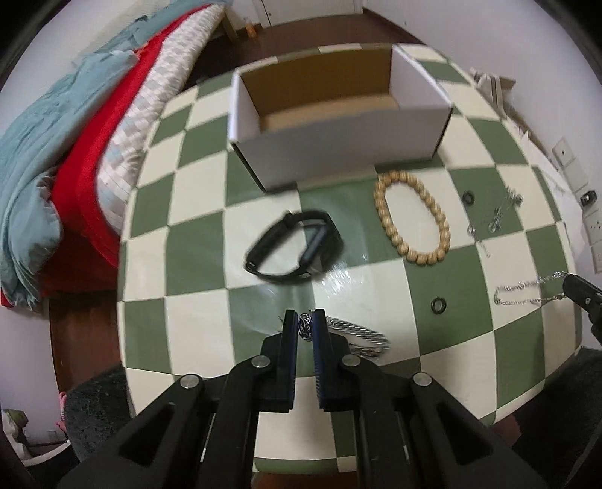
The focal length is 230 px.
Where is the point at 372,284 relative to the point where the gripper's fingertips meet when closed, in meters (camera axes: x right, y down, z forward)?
(0.054, -0.012, 0.041)

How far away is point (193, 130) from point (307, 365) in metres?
0.321

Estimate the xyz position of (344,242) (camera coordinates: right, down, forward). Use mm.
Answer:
(34, -10, 185)

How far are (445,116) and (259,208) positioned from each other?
18.5 centimetres

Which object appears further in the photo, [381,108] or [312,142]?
[381,108]

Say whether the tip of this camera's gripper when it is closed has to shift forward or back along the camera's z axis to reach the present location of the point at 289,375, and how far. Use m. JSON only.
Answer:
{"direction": "back", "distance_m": 0.060}

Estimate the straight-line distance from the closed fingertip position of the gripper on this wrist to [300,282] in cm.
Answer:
5.4

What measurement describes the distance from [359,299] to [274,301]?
2.62 inches

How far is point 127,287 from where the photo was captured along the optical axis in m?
0.214

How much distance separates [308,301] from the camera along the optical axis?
17.7 centimetres

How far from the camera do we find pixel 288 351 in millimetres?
81

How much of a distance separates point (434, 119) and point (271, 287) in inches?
7.64

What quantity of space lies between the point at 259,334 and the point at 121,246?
22.3cm

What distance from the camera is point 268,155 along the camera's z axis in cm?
16.8

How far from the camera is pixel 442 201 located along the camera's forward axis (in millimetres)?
178

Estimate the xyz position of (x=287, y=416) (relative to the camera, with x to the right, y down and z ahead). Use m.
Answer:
(-0.013, 0.130, 0.153)

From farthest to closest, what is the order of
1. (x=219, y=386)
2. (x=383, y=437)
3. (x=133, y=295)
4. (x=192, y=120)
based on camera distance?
(x=192, y=120)
(x=133, y=295)
(x=219, y=386)
(x=383, y=437)

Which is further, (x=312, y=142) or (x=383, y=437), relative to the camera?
(x=312, y=142)

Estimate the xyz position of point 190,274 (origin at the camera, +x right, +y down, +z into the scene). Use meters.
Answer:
(-0.108, 0.018, 0.203)

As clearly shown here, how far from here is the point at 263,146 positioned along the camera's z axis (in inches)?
6.17

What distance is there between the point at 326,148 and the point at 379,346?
15.8 centimetres

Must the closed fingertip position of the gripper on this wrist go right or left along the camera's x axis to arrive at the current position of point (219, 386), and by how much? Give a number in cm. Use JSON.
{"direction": "left", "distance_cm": 2.8}

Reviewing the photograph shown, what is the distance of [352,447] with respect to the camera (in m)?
0.135

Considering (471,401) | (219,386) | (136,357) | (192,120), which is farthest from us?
(192,120)

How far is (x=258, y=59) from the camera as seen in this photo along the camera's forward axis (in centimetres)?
103.5

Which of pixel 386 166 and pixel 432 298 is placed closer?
pixel 432 298

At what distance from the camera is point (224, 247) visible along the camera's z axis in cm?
20.3
